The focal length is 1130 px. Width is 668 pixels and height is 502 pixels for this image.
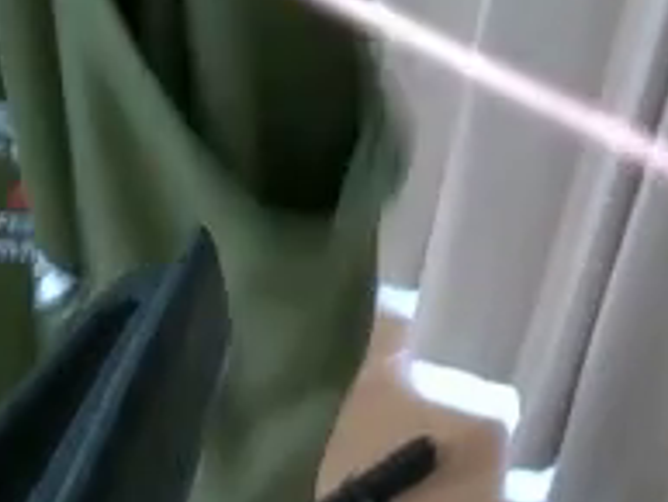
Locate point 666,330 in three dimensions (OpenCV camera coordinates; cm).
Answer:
(29.8, 7.1, 97.3)

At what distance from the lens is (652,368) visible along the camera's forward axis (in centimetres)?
102.2

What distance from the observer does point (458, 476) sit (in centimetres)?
128.1

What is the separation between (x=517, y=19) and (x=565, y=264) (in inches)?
9.89

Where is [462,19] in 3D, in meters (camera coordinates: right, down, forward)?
(0.115, -0.202, 0.995)

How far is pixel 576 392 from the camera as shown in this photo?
111.6 cm

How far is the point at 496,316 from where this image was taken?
117.9cm

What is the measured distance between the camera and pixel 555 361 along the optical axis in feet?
3.684

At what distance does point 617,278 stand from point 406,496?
1.382 feet

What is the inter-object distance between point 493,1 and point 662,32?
0.542 feet

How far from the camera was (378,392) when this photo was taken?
1.371 meters

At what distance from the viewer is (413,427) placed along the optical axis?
132.9 centimetres

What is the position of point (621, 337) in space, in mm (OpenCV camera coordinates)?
(269, 81, 1019)

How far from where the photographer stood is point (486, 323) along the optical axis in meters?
1.196

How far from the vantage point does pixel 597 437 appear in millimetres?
1136
